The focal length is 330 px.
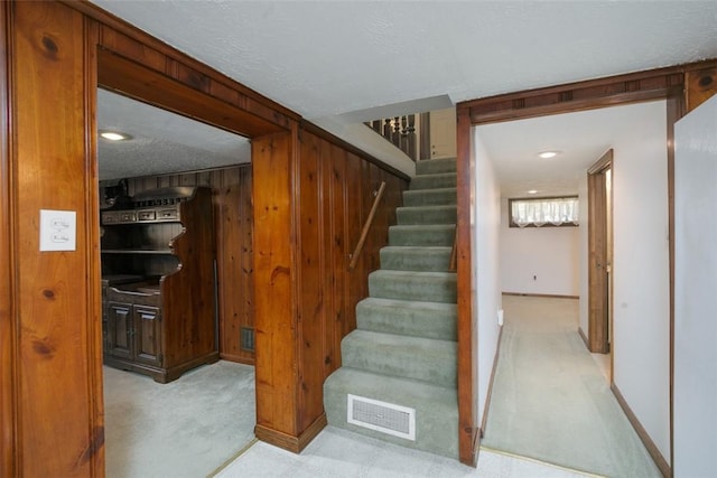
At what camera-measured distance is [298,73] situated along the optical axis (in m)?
1.49

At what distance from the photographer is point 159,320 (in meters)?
3.03

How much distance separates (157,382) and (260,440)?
1.51m

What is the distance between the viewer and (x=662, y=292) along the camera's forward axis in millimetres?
1753

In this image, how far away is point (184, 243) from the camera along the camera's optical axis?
126 inches

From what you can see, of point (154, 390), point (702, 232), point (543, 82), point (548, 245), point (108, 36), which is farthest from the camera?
point (548, 245)

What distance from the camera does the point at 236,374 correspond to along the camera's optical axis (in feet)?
10.4

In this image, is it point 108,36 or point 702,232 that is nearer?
point 108,36

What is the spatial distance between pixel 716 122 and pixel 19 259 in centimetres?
229

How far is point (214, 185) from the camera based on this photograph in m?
3.56

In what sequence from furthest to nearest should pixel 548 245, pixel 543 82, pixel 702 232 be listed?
pixel 548 245, pixel 543 82, pixel 702 232

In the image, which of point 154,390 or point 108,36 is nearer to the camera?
point 108,36

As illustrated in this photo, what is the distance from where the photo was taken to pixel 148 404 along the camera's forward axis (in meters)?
2.60

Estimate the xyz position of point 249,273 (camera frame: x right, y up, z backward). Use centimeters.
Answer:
(-114, -36, -341)

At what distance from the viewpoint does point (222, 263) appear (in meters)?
3.55

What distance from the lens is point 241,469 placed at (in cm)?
185

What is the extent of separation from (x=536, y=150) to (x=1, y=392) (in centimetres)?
322

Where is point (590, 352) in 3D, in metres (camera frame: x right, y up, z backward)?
(2.48, -1.21, -3.49)

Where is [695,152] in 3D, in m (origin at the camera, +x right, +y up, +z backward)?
(1.38, 0.35, -1.34)

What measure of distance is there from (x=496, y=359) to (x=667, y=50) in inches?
109

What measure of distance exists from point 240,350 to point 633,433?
10.8ft

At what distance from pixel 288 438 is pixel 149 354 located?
1.87 metres

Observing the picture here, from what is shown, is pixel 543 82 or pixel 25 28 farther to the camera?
pixel 543 82
